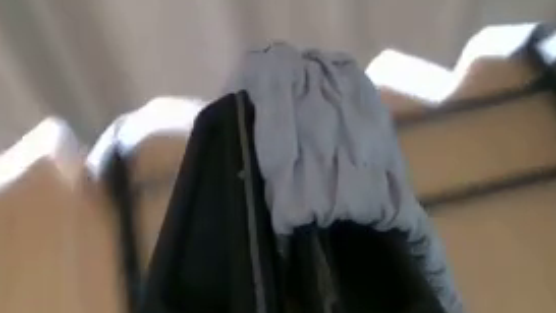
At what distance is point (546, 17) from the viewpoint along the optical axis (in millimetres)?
1148

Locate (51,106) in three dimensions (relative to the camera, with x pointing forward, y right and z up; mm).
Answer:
(1047, -369, 82)

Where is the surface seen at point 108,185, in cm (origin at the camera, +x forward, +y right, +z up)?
(111.9, -29.2, -5.0)

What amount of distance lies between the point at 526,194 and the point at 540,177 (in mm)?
37

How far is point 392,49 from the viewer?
1132 mm

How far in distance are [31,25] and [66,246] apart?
0.379 meters

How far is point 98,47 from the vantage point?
1030 millimetres

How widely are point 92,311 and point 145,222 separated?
0.561 ft

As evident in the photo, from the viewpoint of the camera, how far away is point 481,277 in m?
0.991

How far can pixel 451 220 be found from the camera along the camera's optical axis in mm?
1046

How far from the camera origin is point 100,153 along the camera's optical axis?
1.164 m

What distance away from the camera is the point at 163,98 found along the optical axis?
115.1cm

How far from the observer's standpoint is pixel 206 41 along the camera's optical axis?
96.9 centimetres

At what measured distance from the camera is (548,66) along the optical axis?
116.0 centimetres

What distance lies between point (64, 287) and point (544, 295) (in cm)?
71.9

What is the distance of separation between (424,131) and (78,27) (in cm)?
59.4

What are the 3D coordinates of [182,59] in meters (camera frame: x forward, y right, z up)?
(1.059, -0.156, 0.157)
